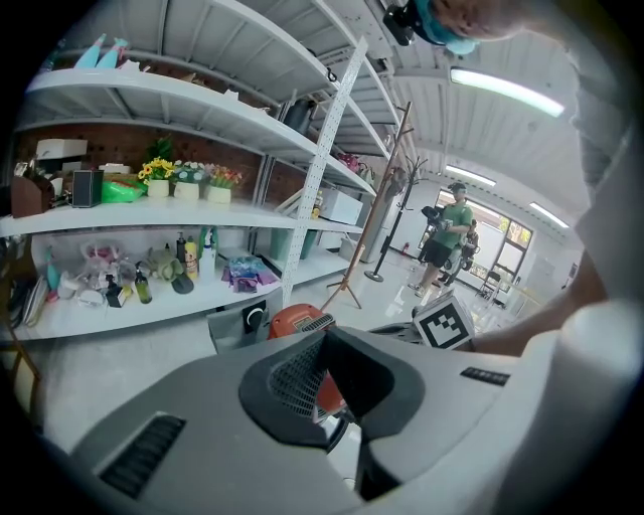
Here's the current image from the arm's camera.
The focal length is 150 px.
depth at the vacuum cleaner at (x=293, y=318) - 39.5 cm.
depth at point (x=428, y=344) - 16.4 cm.
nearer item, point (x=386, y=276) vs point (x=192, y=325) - Point (x=192, y=325).
